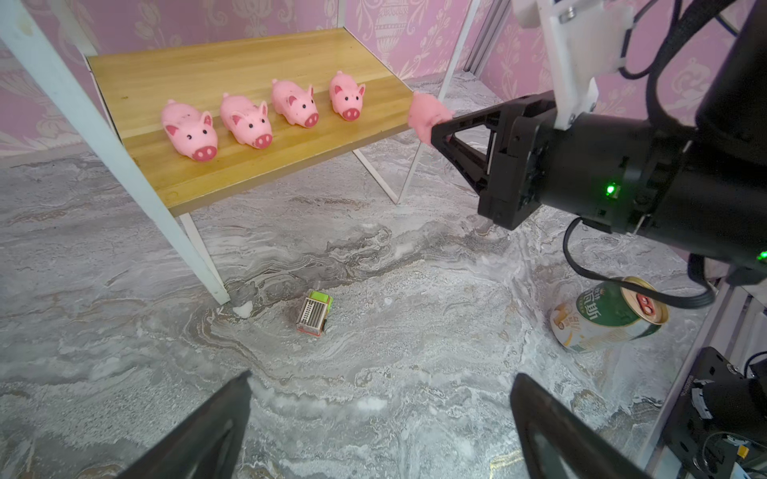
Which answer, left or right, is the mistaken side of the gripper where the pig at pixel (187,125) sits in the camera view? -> Right.
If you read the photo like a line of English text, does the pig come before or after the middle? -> Before.
